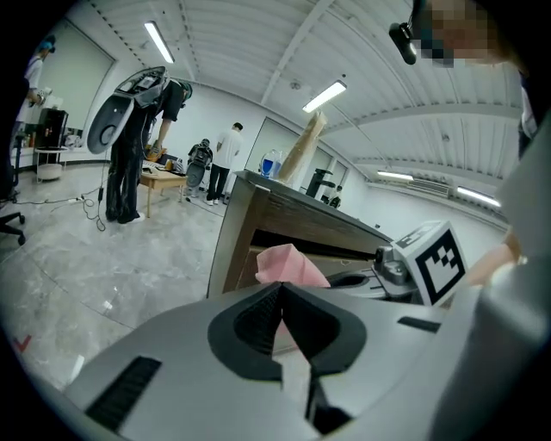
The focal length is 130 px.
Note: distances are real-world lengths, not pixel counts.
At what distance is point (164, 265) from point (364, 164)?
5202 millimetres

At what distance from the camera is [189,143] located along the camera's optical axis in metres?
2.646

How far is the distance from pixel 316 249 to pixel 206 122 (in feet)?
12.887

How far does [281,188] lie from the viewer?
163 millimetres

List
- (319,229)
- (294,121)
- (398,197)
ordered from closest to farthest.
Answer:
(319,229), (294,121), (398,197)

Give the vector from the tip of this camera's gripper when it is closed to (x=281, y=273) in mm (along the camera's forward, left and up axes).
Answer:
(52, 2, -17)

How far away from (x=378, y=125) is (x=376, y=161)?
5.211 ft

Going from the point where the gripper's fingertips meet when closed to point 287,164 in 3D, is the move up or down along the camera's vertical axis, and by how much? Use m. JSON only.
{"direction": "up", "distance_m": 0.189}

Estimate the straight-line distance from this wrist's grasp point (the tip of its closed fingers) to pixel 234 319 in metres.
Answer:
0.064

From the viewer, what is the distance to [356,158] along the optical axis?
12.910ft

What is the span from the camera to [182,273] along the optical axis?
75.1 cm

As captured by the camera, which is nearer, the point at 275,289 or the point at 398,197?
the point at 275,289

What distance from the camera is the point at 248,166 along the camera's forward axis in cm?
344.4

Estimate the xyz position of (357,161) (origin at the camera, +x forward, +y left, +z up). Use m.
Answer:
(3.911, -2.794, 2.035)

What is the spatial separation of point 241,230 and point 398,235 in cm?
518.9

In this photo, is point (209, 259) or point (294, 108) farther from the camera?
point (294, 108)

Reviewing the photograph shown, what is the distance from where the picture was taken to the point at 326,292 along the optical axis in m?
0.083

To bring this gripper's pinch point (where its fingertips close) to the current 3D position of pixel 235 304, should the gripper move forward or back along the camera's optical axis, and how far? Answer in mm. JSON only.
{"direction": "back", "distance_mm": 45}

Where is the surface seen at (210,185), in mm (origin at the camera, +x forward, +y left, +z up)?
(2386, 1335, 681)

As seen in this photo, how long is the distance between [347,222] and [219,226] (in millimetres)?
1730

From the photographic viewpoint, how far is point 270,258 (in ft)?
0.571

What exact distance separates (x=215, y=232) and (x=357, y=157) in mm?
4782

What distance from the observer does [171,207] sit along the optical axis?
1604 mm

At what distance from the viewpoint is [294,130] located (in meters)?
3.432

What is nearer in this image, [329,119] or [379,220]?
[329,119]

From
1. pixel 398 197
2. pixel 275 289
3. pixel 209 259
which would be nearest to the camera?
pixel 275 289

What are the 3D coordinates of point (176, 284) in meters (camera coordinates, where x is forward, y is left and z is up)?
(0.649, 0.640, -0.410)
